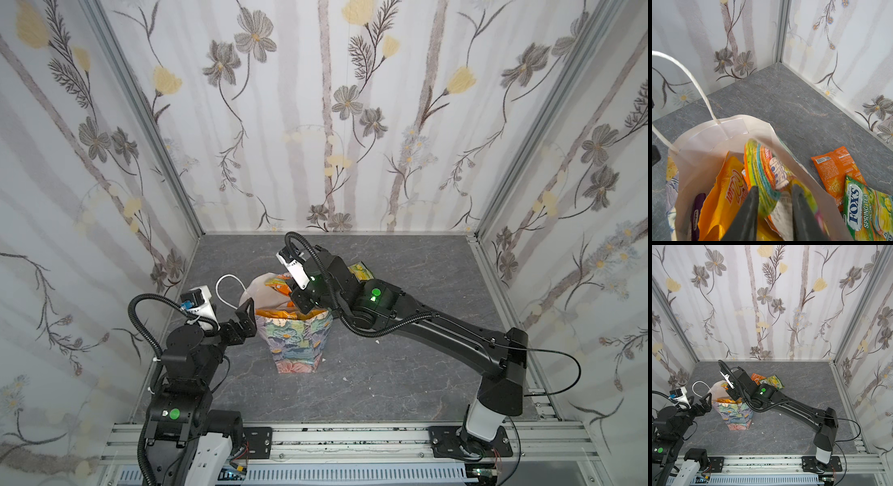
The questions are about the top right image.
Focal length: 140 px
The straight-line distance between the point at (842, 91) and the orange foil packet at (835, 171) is 32.5 cm.
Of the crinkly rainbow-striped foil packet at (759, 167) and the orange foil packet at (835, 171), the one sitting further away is the orange foil packet.
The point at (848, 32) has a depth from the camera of 45.0 cm.
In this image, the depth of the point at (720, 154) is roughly 24.3 cm.
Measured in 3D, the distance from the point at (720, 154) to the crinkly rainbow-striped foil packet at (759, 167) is 14.9 cm.
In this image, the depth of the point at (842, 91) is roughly 56.8 cm.
